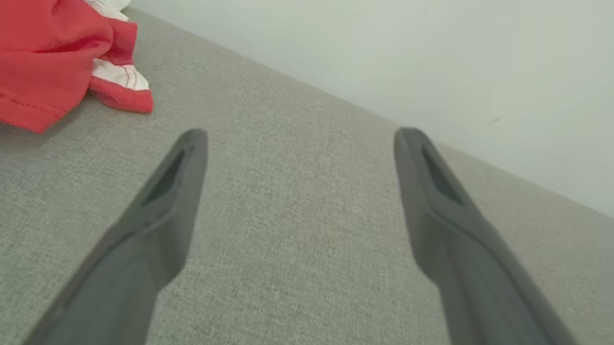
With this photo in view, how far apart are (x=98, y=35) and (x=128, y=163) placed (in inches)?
3.88

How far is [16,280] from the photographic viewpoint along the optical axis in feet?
0.671

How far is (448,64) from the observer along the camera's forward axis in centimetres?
61.2

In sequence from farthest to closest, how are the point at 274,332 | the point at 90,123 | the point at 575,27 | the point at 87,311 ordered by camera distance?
the point at 575,27 → the point at 90,123 → the point at 274,332 → the point at 87,311

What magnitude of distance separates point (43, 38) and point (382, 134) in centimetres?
29.6

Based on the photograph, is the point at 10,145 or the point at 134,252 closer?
the point at 134,252

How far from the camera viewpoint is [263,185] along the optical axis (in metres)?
0.306

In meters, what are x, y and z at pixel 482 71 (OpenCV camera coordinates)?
(0.235, -0.136, 0.612)

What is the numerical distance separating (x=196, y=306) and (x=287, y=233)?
0.245 ft

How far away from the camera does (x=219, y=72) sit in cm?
41.4

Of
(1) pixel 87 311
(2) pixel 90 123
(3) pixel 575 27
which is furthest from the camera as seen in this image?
(3) pixel 575 27

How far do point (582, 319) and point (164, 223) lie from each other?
349 mm

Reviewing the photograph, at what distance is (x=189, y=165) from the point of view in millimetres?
95

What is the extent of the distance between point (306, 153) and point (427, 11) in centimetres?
33.1

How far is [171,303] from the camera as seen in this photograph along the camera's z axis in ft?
0.736

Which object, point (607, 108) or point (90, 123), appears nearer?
point (90, 123)

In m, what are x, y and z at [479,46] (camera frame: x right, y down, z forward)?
(0.225, -0.165, 0.596)

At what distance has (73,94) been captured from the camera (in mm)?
266

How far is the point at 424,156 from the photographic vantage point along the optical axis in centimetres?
9.8

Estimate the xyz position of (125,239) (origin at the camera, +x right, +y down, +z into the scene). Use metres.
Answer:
(-0.030, 0.011, 0.077)

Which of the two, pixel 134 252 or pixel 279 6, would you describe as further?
pixel 279 6

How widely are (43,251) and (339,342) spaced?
0.497 ft

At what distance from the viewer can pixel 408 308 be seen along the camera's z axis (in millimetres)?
276
